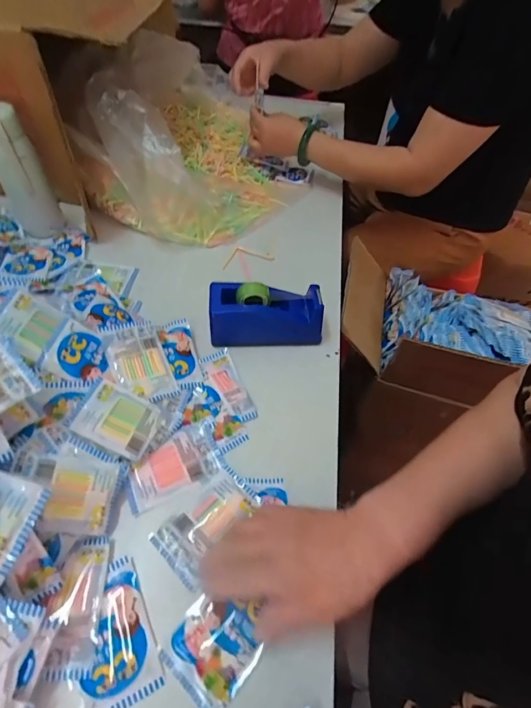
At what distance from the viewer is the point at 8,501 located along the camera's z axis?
0.975 ft

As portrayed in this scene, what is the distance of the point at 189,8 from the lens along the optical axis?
149.5 cm

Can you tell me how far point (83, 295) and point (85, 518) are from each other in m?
0.297

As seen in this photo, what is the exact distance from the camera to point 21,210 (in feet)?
1.998

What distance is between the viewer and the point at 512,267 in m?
1.280

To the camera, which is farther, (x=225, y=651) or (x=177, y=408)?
(x=177, y=408)

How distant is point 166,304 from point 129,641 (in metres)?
0.545

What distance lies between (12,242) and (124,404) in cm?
39.0

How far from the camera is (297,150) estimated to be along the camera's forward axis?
76.1 cm

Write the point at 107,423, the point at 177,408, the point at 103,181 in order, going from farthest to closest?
1. the point at 103,181
2. the point at 177,408
3. the point at 107,423

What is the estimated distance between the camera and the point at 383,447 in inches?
30.16

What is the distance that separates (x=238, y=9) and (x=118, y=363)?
153.3cm

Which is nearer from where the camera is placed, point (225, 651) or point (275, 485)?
point (225, 651)

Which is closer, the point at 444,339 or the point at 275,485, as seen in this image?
the point at 275,485

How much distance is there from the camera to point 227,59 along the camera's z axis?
58.20 inches

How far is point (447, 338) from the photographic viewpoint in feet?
2.084

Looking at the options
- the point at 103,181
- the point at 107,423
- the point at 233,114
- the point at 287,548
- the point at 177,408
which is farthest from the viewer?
the point at 233,114

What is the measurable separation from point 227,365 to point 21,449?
0.777ft

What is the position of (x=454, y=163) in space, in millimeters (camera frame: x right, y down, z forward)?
(322, -325, 665)

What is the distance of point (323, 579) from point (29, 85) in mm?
717

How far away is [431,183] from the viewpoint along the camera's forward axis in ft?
2.324

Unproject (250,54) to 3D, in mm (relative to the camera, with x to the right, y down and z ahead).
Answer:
(-28, -560, 729)

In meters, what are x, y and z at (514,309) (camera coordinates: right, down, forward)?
(0.469, -0.083, 0.736)
